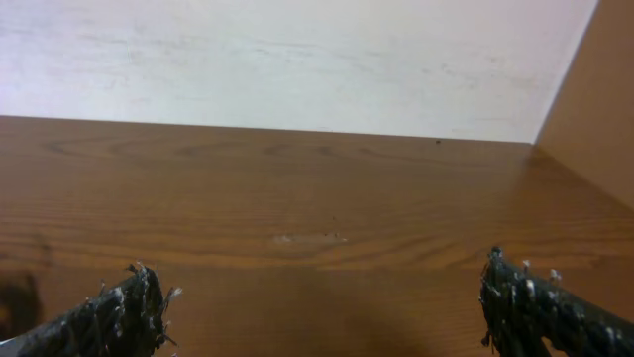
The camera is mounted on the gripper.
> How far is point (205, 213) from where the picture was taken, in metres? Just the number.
0.379
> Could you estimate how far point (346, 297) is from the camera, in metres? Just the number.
0.294
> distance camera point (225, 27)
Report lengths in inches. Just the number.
20.0
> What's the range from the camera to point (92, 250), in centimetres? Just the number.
31.4
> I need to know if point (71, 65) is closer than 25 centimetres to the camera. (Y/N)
N
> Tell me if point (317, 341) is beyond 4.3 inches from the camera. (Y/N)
Y
